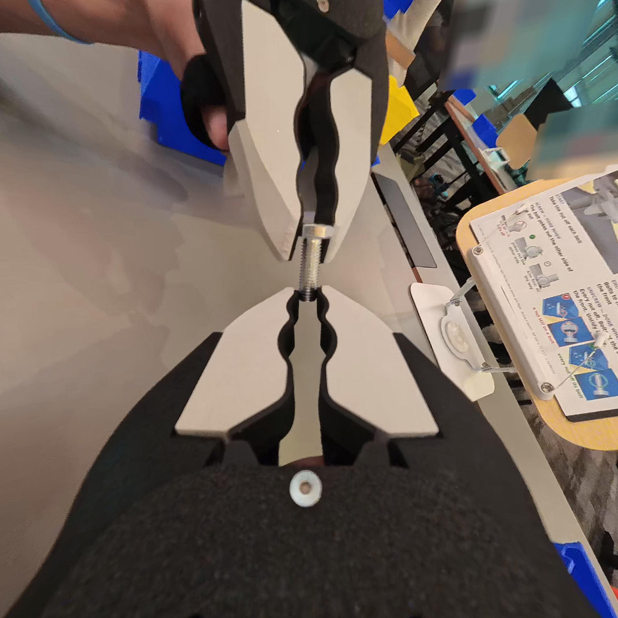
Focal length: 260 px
The spot at 594,60 — depth?
Answer:
around 423.9 centimeters
Taking 40 centimeters as the threshold, is the spot at 139,199 beyond it from the camera? Reply YES or NO.
Answer:
NO
The spot at 69,279 — depth?
Answer:
around 20.4 centimeters
In this picture, how far from the camera is the spot at 115,397?
Answer:
around 19.1 centimeters
how far away is the spot at 490,159 from the camera in this shot
Answer:
around 203.3 centimeters
